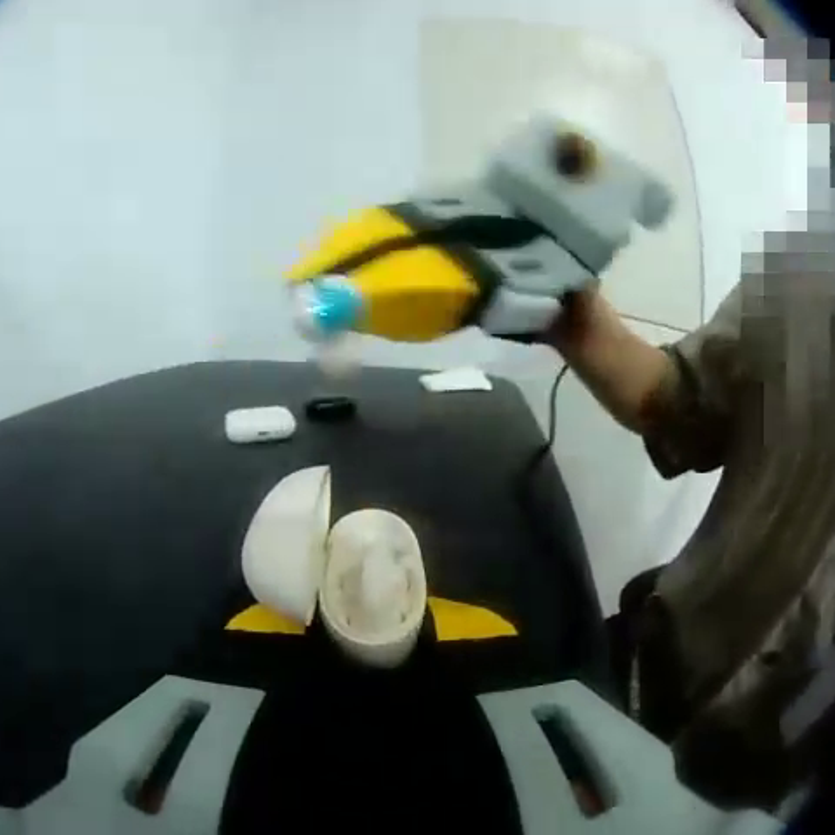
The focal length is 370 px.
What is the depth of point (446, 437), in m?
0.312
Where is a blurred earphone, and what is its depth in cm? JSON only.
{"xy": [326, 313], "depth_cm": 9.0}
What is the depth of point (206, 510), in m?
0.185
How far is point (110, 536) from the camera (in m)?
0.149
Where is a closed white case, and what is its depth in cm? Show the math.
Position in the image: (260, 423)
Endpoints: (224, 427), (296, 422)
Size in pixels = √((296 - 224)² + (427 - 422)²) = 72 px
Physical size ≈ 6.0 cm
Depth = focal length × physical size / size in pixels = 370 × 6.0 / 72 = 30.8 cm
